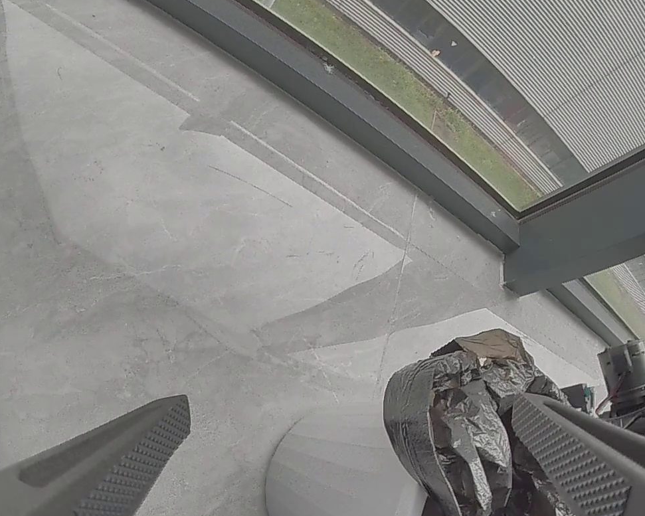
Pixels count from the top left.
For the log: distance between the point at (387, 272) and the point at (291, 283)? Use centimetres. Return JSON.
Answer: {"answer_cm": 15.9}
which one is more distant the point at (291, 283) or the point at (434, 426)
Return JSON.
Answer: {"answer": "point at (291, 283)"}
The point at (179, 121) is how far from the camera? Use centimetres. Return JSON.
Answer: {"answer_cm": 41.0}
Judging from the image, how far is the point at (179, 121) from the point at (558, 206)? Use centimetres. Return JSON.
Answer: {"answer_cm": 69.9}
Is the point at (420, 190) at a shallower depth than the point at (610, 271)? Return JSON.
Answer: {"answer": true}
